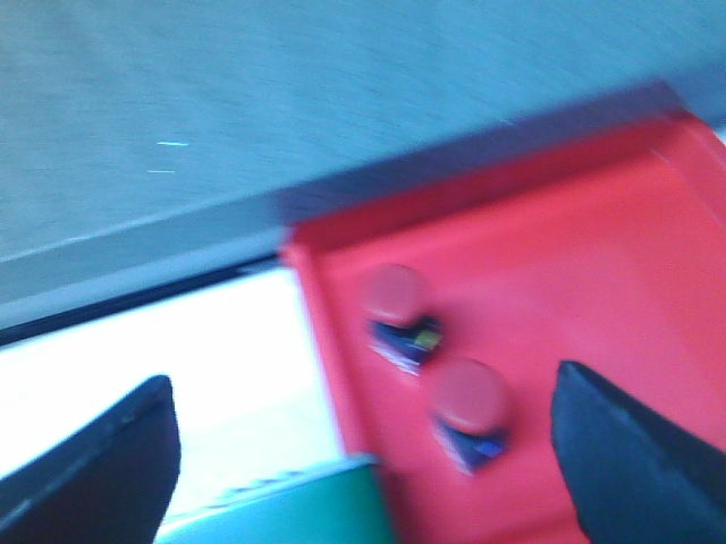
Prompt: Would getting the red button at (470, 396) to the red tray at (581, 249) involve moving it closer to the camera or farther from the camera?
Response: farther

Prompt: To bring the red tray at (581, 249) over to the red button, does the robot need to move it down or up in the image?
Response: down

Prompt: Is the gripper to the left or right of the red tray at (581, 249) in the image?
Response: left

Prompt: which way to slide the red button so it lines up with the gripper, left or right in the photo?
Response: left

